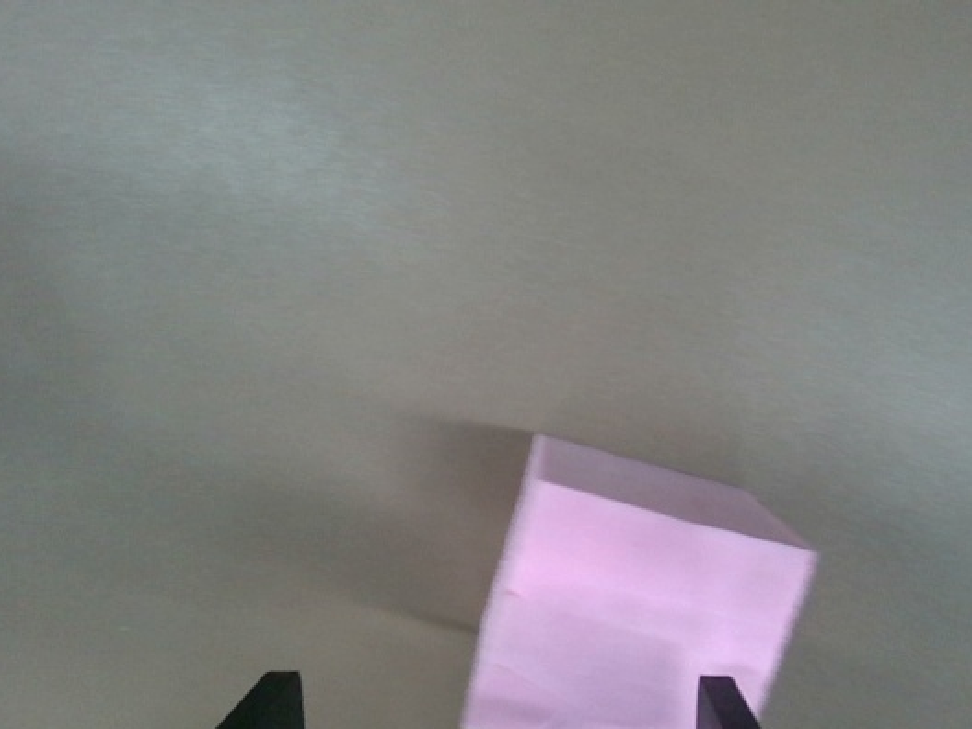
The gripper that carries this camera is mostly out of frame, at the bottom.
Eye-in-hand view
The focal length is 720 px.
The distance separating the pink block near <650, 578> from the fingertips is 0.050 m.
